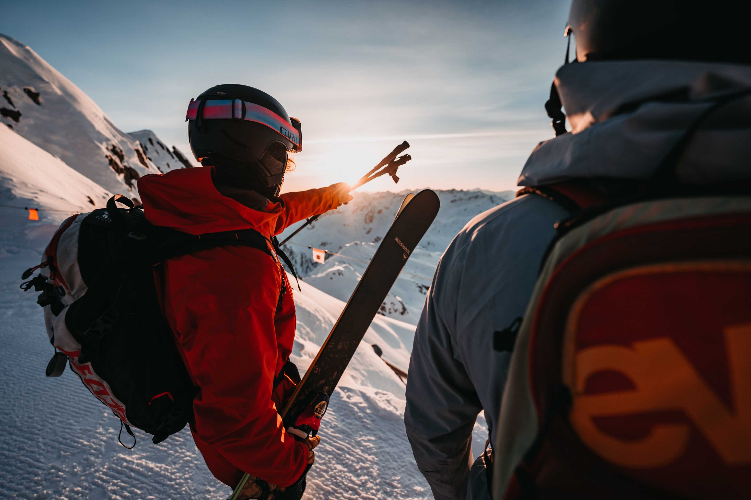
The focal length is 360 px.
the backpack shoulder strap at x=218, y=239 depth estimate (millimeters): 730
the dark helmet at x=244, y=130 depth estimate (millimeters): 932
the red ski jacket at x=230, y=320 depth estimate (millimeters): 683
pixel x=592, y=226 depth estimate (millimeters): 383
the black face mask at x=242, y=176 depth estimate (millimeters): 910
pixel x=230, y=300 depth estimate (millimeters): 690
